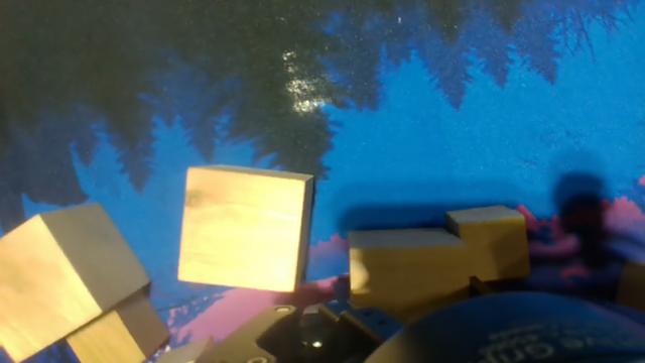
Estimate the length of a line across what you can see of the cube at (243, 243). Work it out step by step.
Physical span ≈ 5.0 cm
Endpoints: (240, 286), (251, 169)
Span in pixels = √((251 − 240)² + (286 − 169)²) = 118 px
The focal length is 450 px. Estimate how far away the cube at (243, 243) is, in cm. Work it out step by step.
Depth = focal length × physical span / span in pixels = 450 × 5.0 / 118 = 19.1 cm
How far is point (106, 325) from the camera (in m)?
0.216
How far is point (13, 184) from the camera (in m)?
0.243
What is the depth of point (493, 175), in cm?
23.6
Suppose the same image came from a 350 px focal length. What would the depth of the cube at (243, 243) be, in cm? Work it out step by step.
Depth = focal length × physical span / span in pixels = 350 × 5.0 / 118 = 14.8 cm
